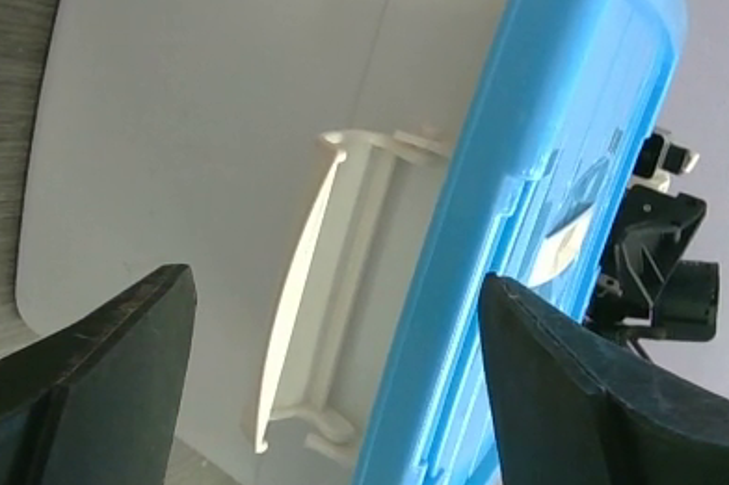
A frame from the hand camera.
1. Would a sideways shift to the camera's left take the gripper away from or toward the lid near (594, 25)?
Away from.
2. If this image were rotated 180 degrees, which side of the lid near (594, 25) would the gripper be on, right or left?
Right.
